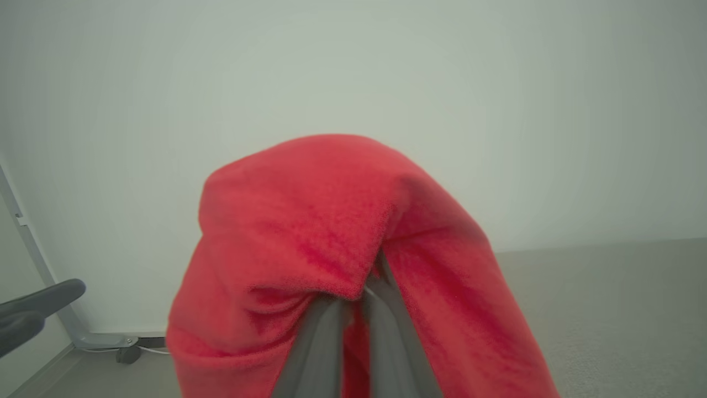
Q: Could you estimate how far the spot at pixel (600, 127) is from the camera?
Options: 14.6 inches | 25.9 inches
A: 25.9 inches
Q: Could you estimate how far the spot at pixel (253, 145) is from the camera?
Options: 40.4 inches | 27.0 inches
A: 27.0 inches
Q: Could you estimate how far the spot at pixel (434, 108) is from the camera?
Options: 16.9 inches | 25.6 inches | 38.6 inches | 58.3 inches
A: 25.6 inches
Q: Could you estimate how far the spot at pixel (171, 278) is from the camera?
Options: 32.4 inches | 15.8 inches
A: 32.4 inches
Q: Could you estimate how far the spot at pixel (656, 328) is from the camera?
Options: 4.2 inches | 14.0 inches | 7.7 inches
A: 14.0 inches
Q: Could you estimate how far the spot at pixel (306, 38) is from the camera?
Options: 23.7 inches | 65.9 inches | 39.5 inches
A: 23.7 inches
